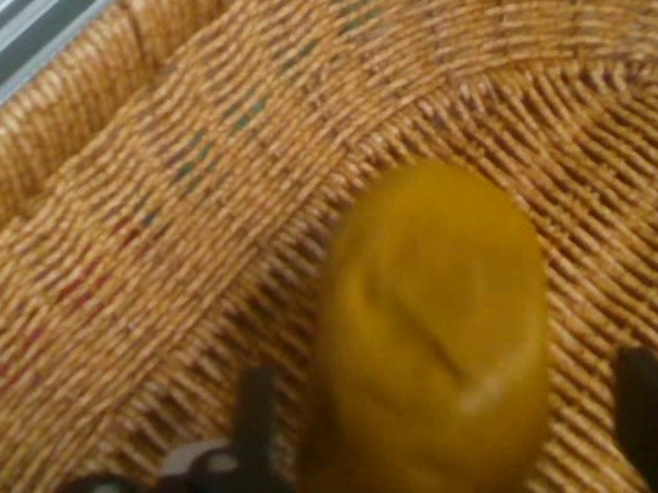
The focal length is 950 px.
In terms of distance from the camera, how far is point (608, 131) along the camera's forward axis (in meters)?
0.295

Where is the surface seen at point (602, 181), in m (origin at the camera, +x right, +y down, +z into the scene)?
(0.080, -0.019, 0.288)

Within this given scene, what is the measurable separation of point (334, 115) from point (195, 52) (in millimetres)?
47

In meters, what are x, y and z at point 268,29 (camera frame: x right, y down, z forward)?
(-0.018, -0.065, 0.284)

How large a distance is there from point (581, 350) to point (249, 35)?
13.0cm

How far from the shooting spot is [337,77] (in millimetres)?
293

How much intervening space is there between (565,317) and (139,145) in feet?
0.419

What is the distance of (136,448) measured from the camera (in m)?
0.248

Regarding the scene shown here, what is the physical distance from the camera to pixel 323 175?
285mm

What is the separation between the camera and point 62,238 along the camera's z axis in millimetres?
250

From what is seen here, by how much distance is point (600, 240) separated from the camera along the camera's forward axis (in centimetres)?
28.0

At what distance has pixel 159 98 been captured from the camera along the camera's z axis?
0.265 meters

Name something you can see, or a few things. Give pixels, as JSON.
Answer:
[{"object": "wicker basket", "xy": [81, 271]}]

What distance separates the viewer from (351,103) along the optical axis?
0.293m
